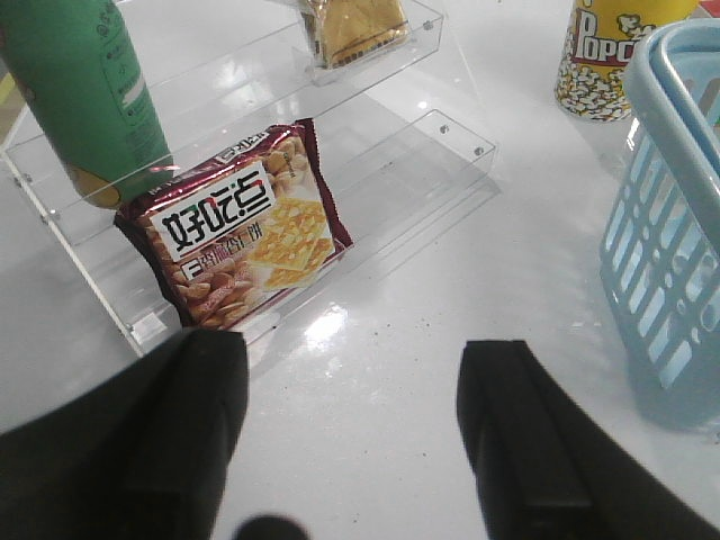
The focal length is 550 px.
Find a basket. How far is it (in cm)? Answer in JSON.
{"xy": [660, 241], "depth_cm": 34.3}
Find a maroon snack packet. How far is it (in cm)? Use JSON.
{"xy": [243, 230], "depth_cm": 37.3}
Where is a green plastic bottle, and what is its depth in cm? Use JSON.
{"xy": [65, 50], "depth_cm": 28.4}
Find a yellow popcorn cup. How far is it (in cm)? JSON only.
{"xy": [605, 28], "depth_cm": 50.2}
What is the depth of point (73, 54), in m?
0.287
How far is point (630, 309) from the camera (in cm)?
40.1
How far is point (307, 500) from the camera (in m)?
0.348
